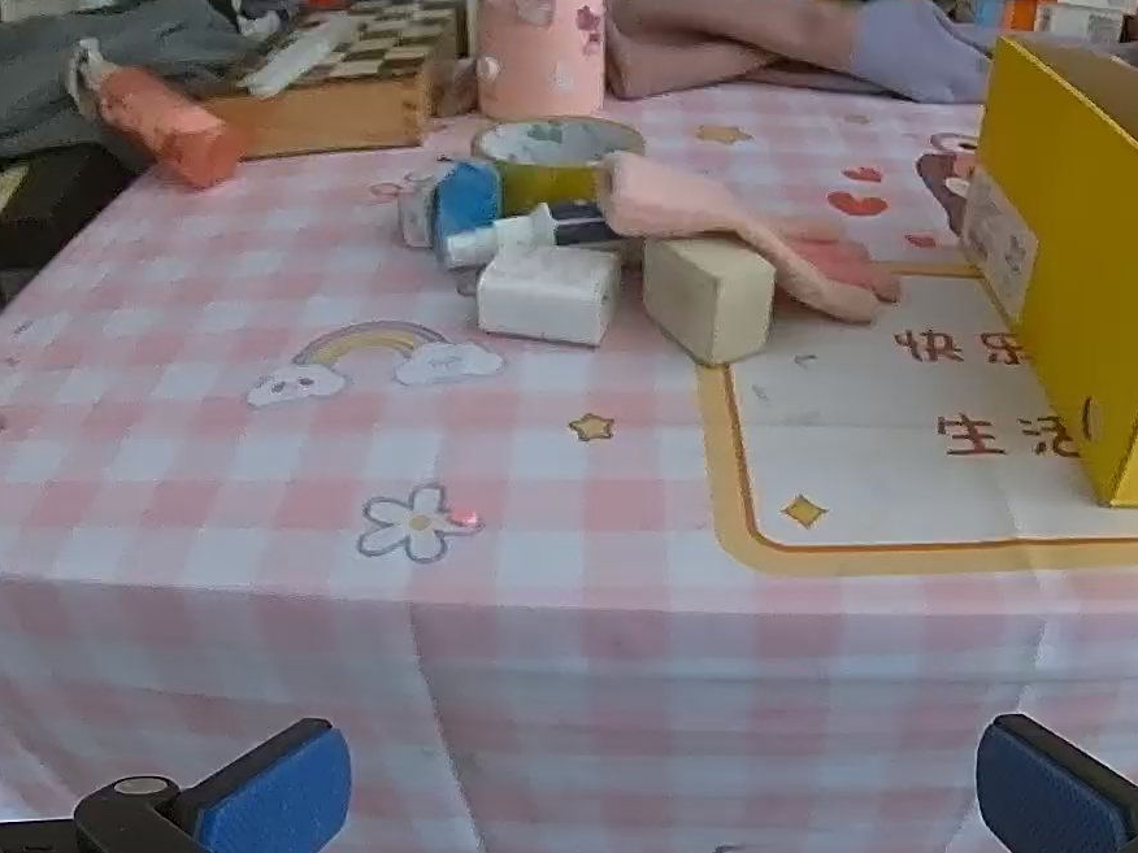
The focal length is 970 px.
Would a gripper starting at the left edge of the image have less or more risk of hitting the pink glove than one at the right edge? less
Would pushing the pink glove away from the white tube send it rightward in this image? yes
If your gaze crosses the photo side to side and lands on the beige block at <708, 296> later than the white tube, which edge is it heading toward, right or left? right
